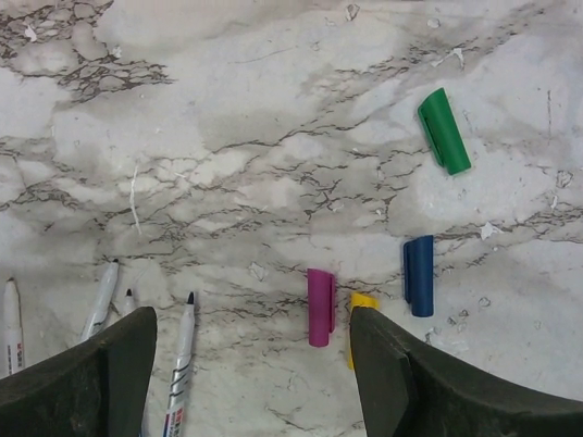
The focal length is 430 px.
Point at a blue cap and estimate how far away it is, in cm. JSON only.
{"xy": [419, 276], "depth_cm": 21.6}
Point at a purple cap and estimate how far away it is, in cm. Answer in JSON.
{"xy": [320, 282], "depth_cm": 22.6}
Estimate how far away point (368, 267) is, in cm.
23.0
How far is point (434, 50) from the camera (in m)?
0.215
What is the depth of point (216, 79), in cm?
23.3
